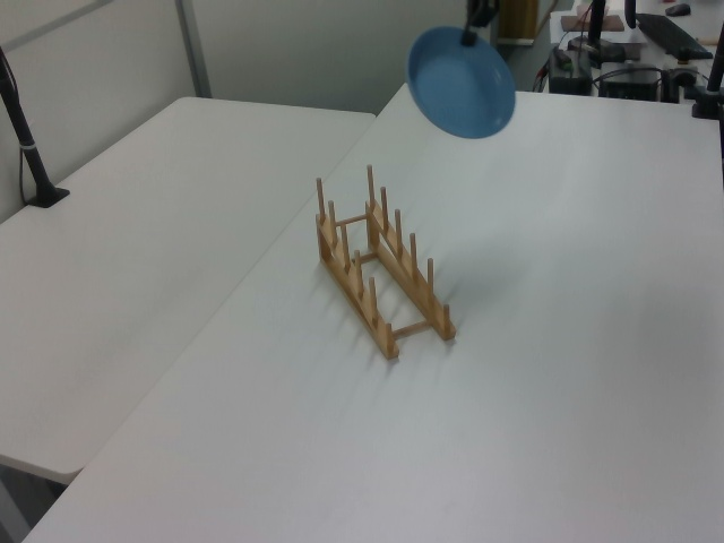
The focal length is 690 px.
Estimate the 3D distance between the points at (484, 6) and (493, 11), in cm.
1.7
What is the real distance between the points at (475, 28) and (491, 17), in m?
0.054
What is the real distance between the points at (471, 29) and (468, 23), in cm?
1.2
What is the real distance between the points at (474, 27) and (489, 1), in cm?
7.1
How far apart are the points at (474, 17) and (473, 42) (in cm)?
5.6
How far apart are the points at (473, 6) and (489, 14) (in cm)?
4.3
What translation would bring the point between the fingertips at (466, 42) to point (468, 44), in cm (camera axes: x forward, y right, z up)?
-0.7, 0.3, -0.6
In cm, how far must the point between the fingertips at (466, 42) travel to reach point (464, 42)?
1.2
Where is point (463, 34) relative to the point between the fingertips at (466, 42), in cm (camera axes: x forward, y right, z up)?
-0.7, -0.7, 1.1
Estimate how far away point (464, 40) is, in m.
1.123
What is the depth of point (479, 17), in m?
1.056
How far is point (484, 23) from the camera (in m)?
1.078
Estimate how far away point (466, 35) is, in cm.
111.8
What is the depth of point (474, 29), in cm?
110.9
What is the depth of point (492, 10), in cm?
103.4
